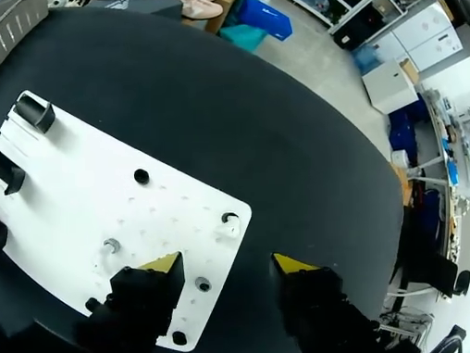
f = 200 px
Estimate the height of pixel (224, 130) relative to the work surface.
0 mm.
